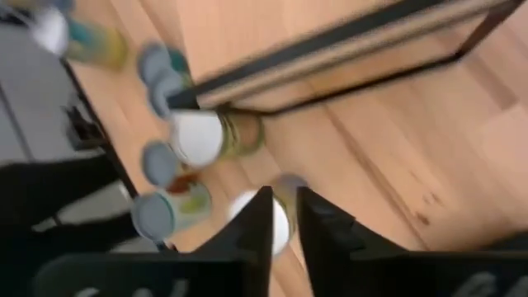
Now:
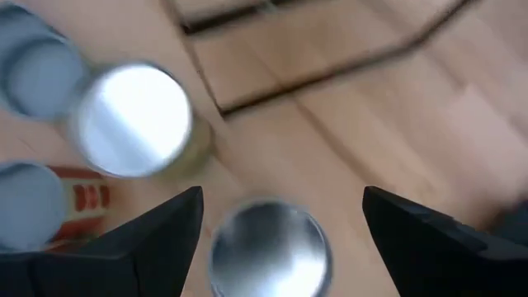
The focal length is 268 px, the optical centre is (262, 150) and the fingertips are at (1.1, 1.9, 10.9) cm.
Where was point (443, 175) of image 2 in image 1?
[455, 190]
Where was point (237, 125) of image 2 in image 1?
[279, 123]
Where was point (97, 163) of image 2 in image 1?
[183, 156]
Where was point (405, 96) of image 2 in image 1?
[433, 109]
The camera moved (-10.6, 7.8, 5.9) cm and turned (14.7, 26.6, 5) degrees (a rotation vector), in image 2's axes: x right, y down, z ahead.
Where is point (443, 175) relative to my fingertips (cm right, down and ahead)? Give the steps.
Same point in image 1: (455, 190)
Lens distortion: small
Without the rotation = (455, 190) rotated by (-14.7, -26.6, -5) degrees = (316, 240)
Shift in x = 316 − 443 = -127 px
Pixels from centre = 316 − 262 = 54 px
Depth = (focal length × move right − pixels from centre × move ahead) ÷ shift = (268 × (-10.6) − 54 × 5.9) ÷ (-127) = (-2840.8 − 318.6) ÷ (-127) = -3159.4 ÷ (-127) = 24.9 cm
Right of the camera ≈ 17.0 cm
Down from the camera ≈ 2.4 cm
From the fingertips = (right, down, depth) − fingertips = (17.0, 2.4, 24.9) − (1.1, 1.9, 10.9) = (15.9, 0.5, 14.0) cm
Is that point where the fingertips would close? no
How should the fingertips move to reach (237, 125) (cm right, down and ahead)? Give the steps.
Same point in image 1: (279, 123)
Lens distortion: small
Without the rotation = (279, 123) rotated by (-14.7, -26.6, -5) degrees = (148, 199)
Shift in x = 148 − 237 = -89 px
Pixels from centre = 148 − 262 = -114 px
Depth = (focal length × move right − pixels from centre × move ahead) ÷ shift = (268 × (-10.6) − (-114) × 5.9) ÷ (-89) = (-2840.8 − (-672.6)) ÷ (-89) = -2168.2 ÷ (-89) = 24.4 cm
Right of the camera = (x − centre x) × depth ÷ focal length = (237 − 262) × 24.4 ÷ 268 = -2.3 cm
Down from the camera = (y − centre y) × depth ÷ focal length = (125 − 150) × 24.4 ÷ 268 = -2.3 cm
From the fingertips = (right, down, depth) − fingertips = (-2.3, -2.3, 24.4) − (1.1, 1.9, 10.9) = (-3.4, -4.2, 13.5) cm
Is that point where the fingertips would close? no
